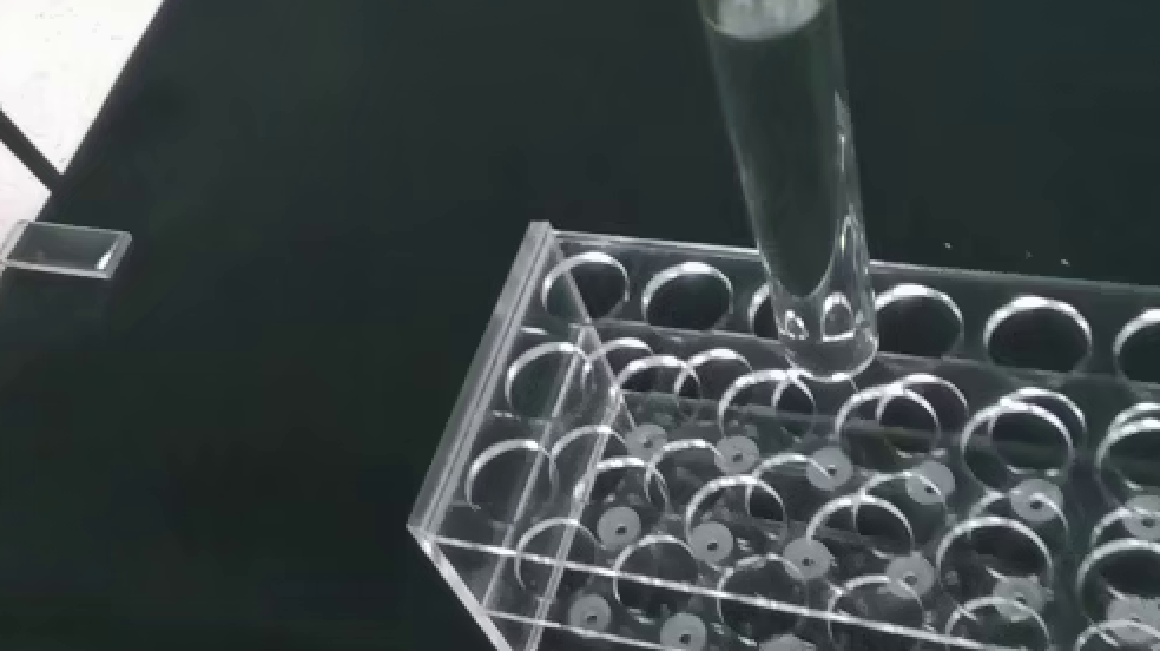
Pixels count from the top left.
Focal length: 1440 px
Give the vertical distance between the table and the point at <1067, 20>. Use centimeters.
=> 0.0
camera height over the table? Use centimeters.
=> 31.0
